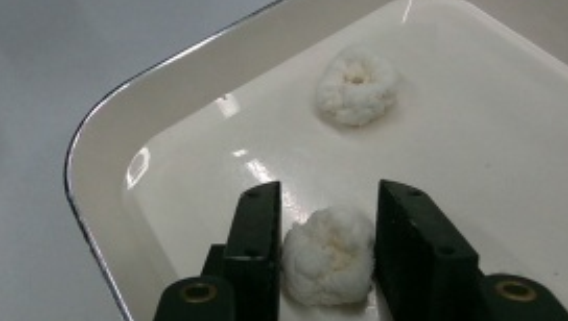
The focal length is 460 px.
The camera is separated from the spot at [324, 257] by 8.7 centimetres.
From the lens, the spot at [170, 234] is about 12.3 centimetres away.
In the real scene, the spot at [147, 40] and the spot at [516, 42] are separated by 12.9 centimetres, point to point.
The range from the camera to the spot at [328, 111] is 13.4 centimetres.
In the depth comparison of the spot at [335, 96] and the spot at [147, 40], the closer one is the spot at [335, 96].
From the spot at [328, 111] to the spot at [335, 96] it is 0.5 centimetres.
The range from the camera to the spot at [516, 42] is 14.6 centimetres.
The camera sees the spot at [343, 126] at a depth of 13.6 centimetres.
